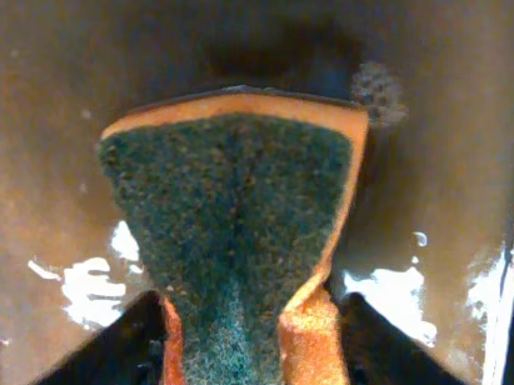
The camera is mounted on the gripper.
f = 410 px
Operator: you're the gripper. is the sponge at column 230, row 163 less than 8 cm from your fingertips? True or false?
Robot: true
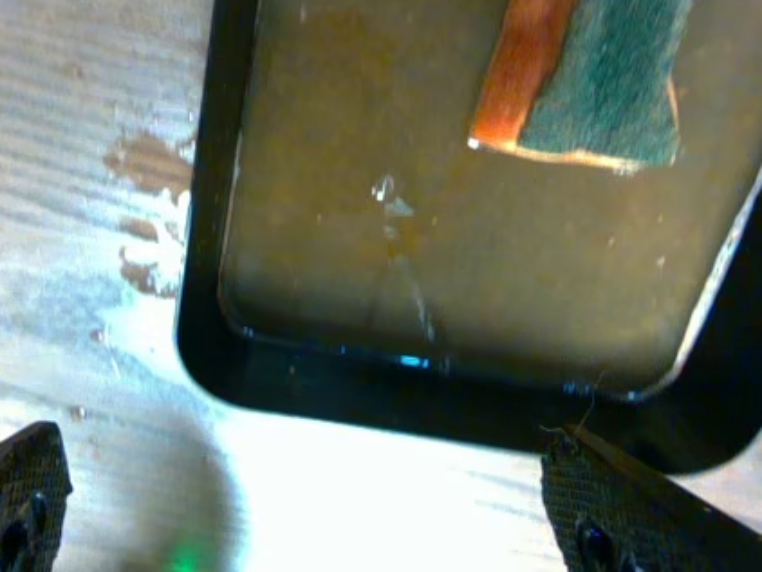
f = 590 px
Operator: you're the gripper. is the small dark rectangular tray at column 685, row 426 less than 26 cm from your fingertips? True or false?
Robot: true
